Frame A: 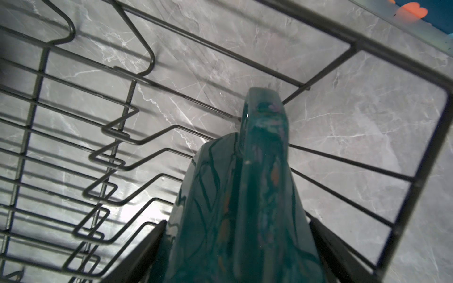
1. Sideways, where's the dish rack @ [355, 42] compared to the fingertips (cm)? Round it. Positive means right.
5
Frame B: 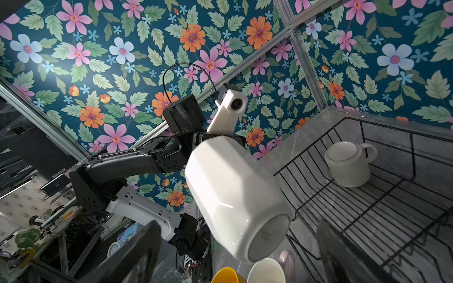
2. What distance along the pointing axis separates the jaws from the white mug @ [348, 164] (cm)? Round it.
25
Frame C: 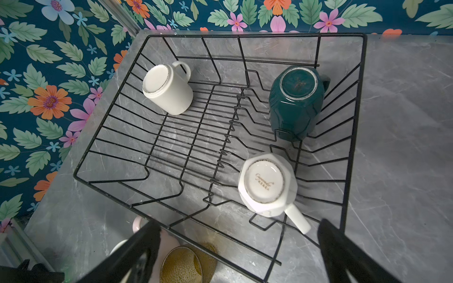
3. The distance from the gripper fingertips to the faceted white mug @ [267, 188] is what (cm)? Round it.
9
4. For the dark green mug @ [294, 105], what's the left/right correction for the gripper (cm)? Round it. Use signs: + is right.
8
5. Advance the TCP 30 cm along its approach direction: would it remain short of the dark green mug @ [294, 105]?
No.
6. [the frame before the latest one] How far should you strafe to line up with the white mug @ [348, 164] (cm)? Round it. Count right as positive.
27
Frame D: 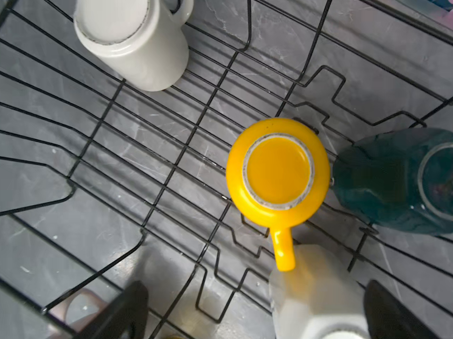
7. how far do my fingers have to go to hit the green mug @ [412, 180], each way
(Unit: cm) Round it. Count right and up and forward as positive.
[10, 1, 7]
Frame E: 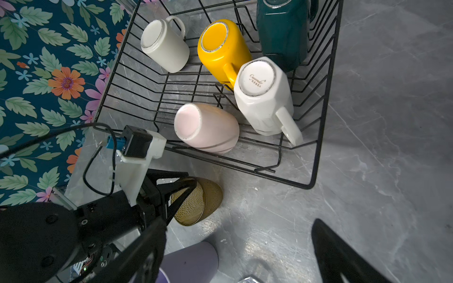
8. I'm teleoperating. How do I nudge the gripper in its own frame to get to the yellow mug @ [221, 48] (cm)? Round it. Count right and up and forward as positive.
[-2, 9, 21]
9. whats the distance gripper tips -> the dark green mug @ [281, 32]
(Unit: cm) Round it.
24
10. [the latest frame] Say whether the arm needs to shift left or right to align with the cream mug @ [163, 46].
left
